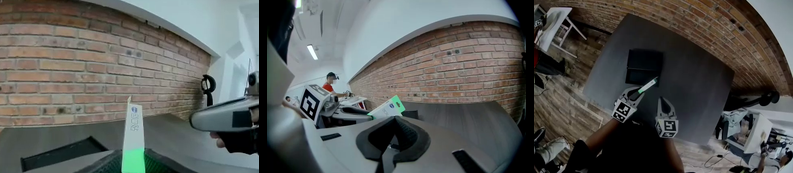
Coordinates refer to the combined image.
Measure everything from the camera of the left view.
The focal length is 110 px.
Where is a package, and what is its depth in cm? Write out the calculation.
Pixel: (133, 146)
Edges: (122, 146), (144, 149)
Apparent size = sqrt((144 - 122)^2 + (149 - 146)^2) = 22 px
Physical size: about 2.2 cm
Depth = focal length * physical size / apparent size = 110 * 2.2 / 22 = 11.0 cm
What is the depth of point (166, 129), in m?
0.665
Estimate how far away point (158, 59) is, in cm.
79.7
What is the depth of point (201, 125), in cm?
12.9
